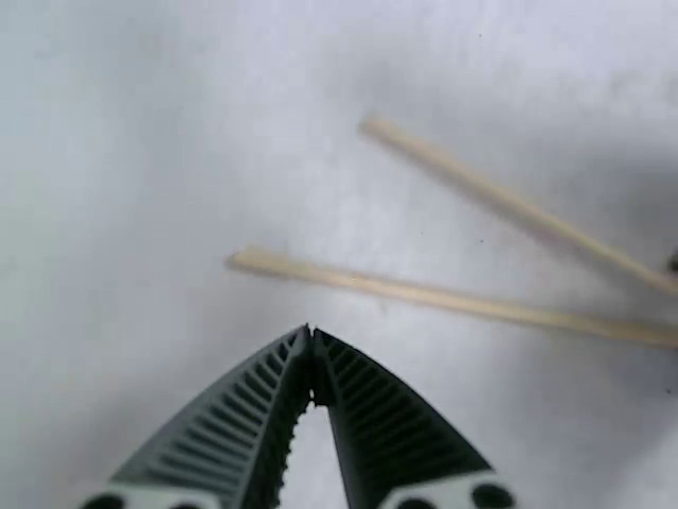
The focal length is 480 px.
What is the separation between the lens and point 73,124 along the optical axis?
0.560 ft

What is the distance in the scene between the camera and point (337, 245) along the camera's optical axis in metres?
0.161

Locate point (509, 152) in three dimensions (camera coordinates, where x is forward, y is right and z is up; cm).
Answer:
(15.9, 5.9, 3.2)

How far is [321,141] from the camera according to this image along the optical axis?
0.538ft

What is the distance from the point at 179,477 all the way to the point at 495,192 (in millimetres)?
124

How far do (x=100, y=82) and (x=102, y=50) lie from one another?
12 millimetres

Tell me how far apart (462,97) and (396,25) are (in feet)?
0.109

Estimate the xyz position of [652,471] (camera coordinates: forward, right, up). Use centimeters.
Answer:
(15.1, 10.2, -7.0)

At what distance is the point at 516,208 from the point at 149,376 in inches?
5.29

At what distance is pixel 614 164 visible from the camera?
6.14 inches

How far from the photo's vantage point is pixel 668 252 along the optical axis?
0.502ft

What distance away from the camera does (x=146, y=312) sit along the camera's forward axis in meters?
0.165

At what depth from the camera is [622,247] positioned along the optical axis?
154mm

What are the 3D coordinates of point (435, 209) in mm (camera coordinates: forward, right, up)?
(159, 36, 13)

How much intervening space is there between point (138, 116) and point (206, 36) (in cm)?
3.7

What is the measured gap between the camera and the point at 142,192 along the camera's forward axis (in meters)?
0.168

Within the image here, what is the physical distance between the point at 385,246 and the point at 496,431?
69 millimetres

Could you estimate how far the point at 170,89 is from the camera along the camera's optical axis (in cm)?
16.9
